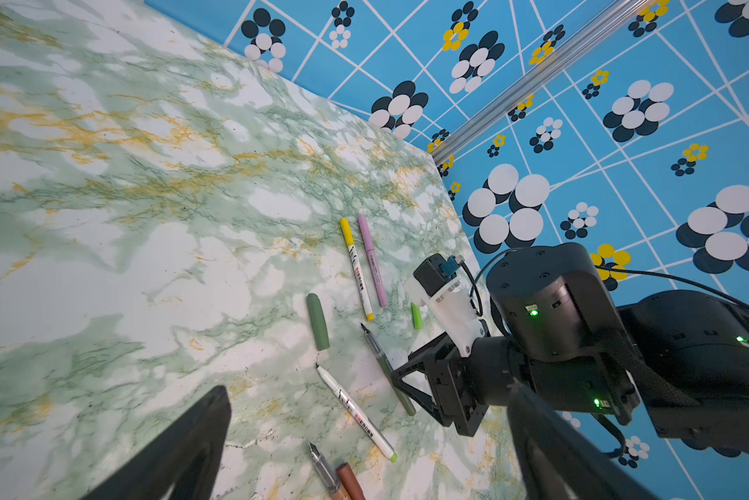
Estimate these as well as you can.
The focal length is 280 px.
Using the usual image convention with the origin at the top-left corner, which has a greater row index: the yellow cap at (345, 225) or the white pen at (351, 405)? The white pen
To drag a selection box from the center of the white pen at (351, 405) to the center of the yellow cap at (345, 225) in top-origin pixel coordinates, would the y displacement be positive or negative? Negative
